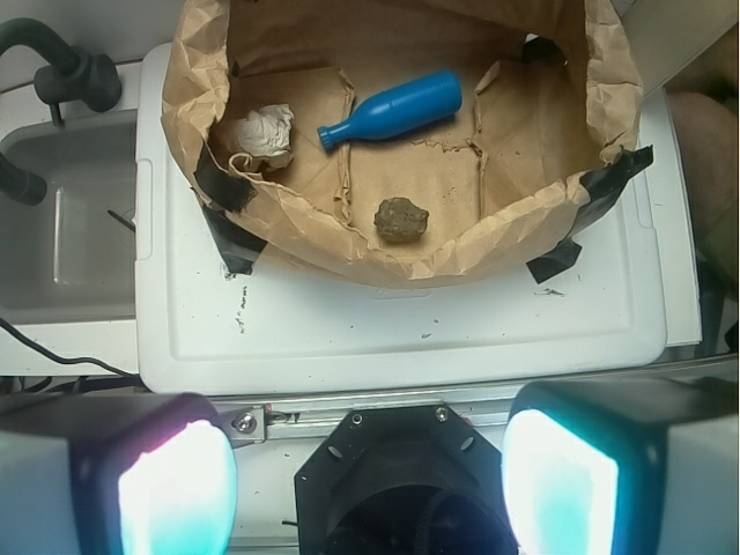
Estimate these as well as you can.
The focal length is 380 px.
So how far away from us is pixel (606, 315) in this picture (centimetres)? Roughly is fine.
28
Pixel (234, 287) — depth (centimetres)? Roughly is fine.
29
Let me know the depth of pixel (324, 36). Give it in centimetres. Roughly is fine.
28
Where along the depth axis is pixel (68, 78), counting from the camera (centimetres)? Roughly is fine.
27
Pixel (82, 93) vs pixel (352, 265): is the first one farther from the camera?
yes
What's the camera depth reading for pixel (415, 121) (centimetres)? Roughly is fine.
28
